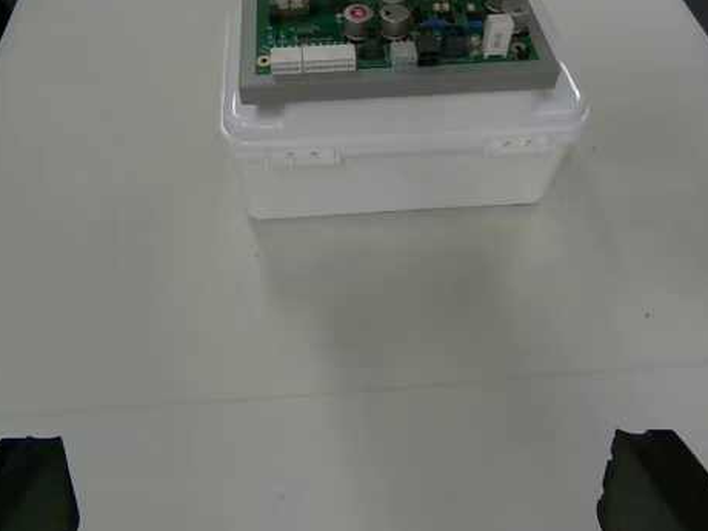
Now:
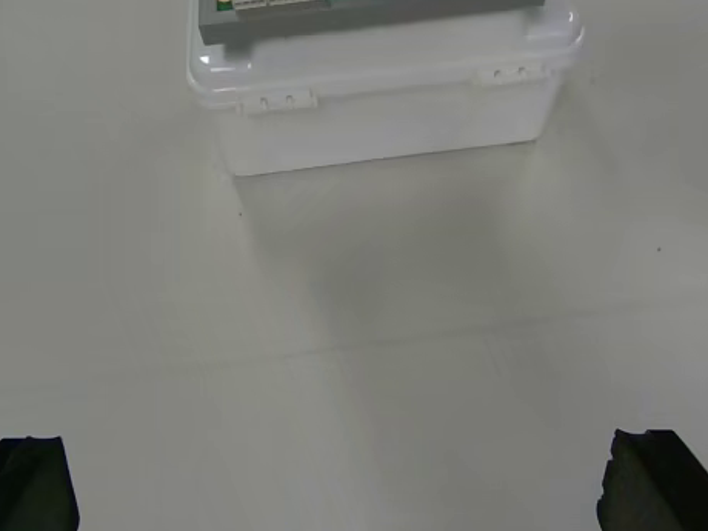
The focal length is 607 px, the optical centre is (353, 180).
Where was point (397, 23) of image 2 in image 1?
[420, 95]
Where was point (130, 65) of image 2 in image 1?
[157, 102]
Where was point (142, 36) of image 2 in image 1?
[170, 75]
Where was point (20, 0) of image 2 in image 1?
[54, 31]
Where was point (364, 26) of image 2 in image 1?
[389, 96]
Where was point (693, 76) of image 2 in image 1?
[686, 149]
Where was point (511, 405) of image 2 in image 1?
[504, 456]
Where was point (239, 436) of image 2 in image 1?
[247, 470]
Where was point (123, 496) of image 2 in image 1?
[136, 522]
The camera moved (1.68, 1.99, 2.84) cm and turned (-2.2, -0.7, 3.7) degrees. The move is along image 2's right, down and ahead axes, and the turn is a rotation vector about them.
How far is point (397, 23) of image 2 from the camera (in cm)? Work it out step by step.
Match in image 1: (420, 95)
Lens distortion: small
Corrected for the turn = (420, 95) rotated by (2.2, 0.7, -3.7) degrees = (422, 67)
Parallax in y = 67 − 23 = 44 px
Pixels from centre = 67 − 180 = -113 px
Depth = (focal length × move down − pixels from centre × move ahead) / parallax = (607 × 1.99 − (-113) × 2.84) / 44 = (1207.93 − (-320.92)) / 44 = 1528.85 / 44 = 34.7 cm
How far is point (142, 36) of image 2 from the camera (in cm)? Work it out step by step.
Match in image 1: (170, 75)
Lens distortion: small
Corrected for the turn = (170, 75) rotated by (2.2, 0.7, -3.7) degrees = (170, 63)
Parallax in x = 170 − 142 = 28 px
Pixels from centre = 170 − 353 = -183 px
Depth = (focal length × move right − pixels from centre × move ahead) / parallax = (607 × 1.68 − (-183) × 2.84) / 28 = (1019.76 − (-519.72)) / 28 = 1539.48 / 28 = 55.0 cm
